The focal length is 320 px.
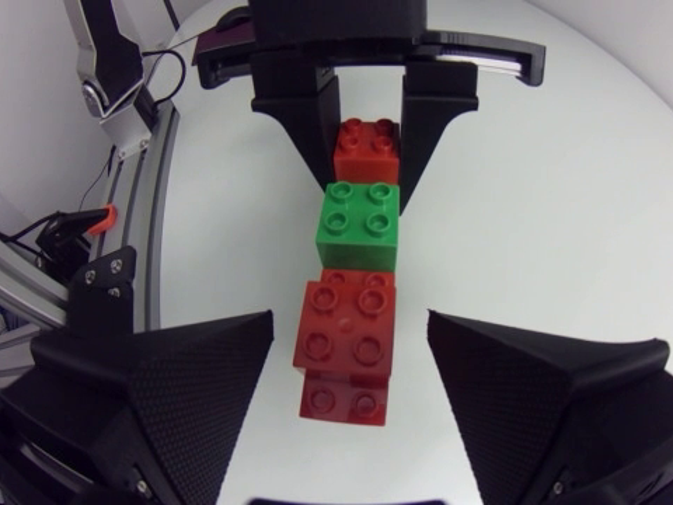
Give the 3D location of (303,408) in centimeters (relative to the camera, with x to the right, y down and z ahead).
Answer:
(-1.2, 5.7, 10.6)

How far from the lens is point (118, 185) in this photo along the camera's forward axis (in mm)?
310

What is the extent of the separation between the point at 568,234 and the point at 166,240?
1.308 feet

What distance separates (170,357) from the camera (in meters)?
0.060

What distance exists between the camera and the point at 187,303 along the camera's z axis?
0.870 ft

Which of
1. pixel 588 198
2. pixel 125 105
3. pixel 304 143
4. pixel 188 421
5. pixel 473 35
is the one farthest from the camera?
pixel 125 105

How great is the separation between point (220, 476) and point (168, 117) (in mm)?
454

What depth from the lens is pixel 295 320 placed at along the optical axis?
24.3cm

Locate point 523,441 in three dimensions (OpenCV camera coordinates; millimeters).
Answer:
(43, 45, 56)

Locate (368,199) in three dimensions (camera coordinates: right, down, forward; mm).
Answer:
(13, -22, 130)

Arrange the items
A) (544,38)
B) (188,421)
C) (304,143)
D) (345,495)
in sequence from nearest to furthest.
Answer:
(188,421), (304,143), (345,495), (544,38)

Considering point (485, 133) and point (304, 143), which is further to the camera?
point (485, 133)

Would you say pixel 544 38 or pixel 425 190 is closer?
pixel 425 190

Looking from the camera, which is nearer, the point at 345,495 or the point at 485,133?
the point at 345,495

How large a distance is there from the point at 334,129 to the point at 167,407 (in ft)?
0.450

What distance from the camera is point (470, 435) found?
8.2 centimetres

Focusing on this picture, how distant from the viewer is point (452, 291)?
0.234 metres

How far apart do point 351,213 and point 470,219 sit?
6.85 inches

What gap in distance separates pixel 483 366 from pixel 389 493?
16.2cm

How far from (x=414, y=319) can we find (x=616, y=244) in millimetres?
217

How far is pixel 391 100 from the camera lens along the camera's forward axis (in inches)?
14.16

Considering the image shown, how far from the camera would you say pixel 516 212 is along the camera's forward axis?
257 millimetres

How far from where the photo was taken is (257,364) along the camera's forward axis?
0.107m
